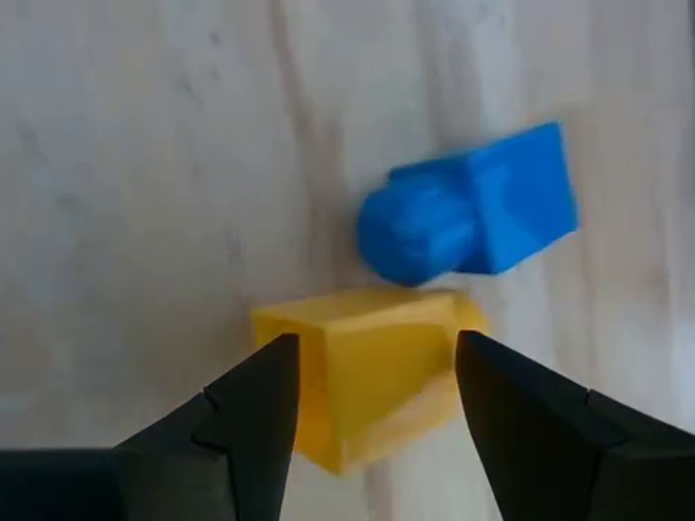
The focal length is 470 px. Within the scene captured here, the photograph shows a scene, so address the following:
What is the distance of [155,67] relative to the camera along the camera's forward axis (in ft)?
0.344

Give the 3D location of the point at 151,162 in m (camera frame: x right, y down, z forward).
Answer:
(-0.045, -0.022, 0.105)

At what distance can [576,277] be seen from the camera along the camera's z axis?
7.91 inches

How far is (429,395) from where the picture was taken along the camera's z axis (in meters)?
0.108

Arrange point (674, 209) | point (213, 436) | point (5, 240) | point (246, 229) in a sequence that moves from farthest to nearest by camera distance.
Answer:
point (674, 209)
point (246, 229)
point (5, 240)
point (213, 436)

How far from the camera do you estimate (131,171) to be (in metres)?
0.103

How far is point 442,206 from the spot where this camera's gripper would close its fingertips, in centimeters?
3.8

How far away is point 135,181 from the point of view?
104 millimetres

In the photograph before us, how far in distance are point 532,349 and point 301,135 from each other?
0.125 m

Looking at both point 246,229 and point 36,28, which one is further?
point 246,229

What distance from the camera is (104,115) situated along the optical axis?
3.91 inches

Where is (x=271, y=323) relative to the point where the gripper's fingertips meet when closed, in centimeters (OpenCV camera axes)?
(-2.5, -0.5, 0.1)

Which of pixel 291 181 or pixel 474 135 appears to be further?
pixel 474 135

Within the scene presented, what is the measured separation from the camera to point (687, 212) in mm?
254

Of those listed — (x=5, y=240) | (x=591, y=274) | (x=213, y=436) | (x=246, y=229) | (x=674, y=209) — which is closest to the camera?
(x=213, y=436)

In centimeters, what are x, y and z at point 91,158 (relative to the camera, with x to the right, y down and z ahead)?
(-5.5, -2.2, 9.9)

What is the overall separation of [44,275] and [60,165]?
0.076 ft

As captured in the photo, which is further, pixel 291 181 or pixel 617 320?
pixel 617 320

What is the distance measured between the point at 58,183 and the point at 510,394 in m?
0.097

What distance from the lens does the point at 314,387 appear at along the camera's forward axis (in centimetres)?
9.8

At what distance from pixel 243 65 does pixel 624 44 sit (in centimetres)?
18.3

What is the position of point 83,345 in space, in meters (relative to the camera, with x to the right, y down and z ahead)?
(-0.058, 0.018, 0.100)

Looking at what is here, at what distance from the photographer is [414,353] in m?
0.106

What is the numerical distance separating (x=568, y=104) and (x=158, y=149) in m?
0.161

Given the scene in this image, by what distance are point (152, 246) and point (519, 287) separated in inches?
5.25

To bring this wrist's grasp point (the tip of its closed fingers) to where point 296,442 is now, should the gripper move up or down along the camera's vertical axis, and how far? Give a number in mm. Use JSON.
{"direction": "down", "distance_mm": 21}

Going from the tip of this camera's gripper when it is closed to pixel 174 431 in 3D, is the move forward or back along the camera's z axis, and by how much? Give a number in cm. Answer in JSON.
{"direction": "back", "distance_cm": 4.8}
